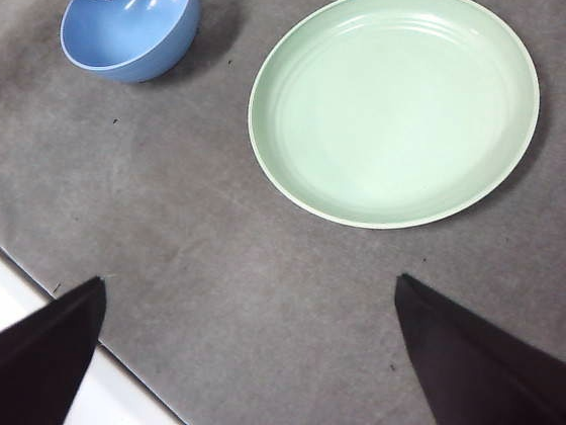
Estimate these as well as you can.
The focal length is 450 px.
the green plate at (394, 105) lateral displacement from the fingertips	Right: 109 mm
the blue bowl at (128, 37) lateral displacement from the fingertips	Left: 121 mm
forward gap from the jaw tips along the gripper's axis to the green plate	240 mm
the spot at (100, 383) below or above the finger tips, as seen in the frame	Below
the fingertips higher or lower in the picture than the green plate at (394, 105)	Lower
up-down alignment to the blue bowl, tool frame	Up: 40 mm
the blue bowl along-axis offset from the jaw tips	372 mm
